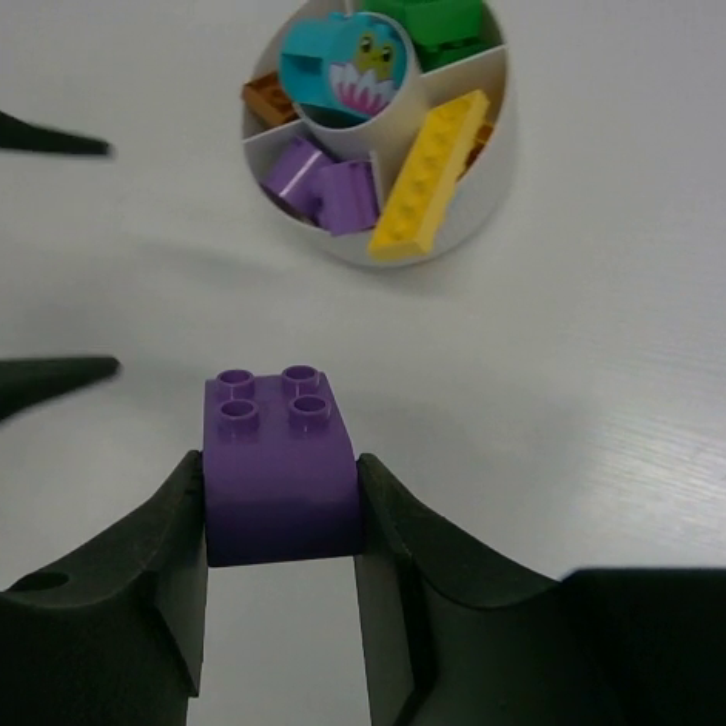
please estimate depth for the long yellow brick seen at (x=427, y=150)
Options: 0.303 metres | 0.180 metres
0.303 metres

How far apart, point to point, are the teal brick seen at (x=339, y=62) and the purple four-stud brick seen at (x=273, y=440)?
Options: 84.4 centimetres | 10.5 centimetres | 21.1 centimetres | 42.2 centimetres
21.1 centimetres

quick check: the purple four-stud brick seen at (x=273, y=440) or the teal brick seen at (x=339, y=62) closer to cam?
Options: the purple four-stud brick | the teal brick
the purple four-stud brick

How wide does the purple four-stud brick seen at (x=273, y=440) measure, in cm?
3.2 centimetres

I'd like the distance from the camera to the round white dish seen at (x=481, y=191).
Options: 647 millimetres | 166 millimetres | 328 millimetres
328 millimetres

